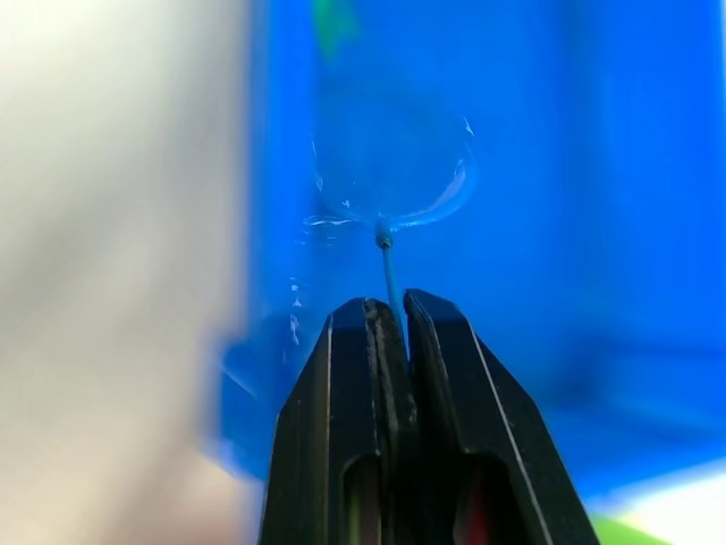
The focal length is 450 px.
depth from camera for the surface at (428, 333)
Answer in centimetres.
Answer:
7.1
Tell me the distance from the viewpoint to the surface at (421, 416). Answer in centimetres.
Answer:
6.7
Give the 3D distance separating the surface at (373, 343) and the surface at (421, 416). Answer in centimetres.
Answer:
1.3
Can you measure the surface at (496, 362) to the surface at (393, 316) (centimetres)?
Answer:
2.0
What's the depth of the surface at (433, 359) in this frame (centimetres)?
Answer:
6.7
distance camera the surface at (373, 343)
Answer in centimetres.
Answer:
7.1
